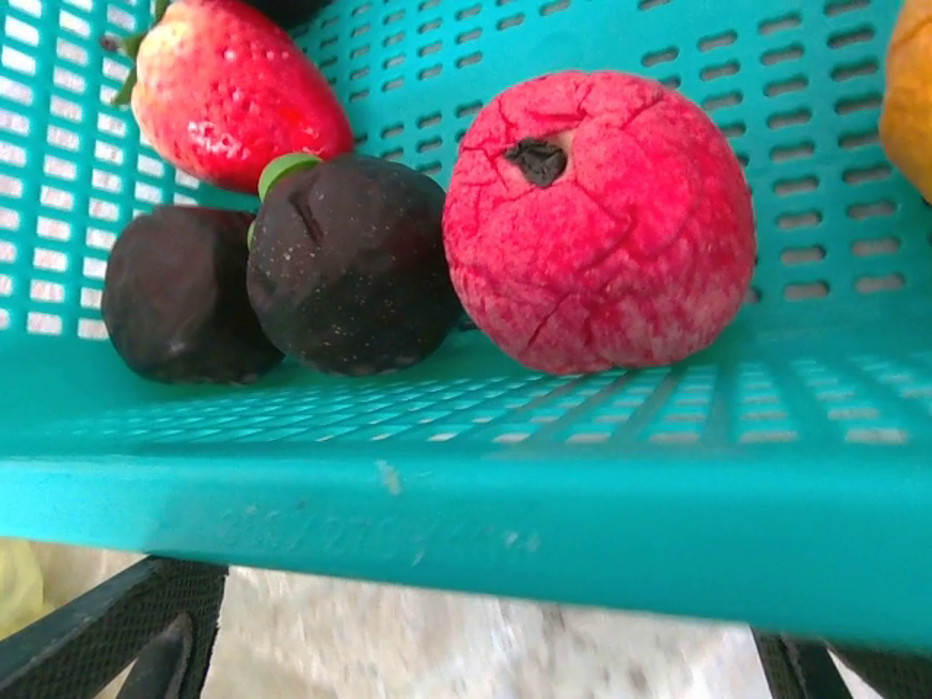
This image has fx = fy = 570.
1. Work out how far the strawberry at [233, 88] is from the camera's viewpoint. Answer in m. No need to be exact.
I'd estimate 0.18 m.
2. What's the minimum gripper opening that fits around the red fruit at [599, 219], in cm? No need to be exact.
Something like 6 cm.
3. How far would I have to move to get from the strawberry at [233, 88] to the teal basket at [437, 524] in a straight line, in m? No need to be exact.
Straight line: 0.17 m.
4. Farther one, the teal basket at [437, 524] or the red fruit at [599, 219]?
The red fruit is farther.
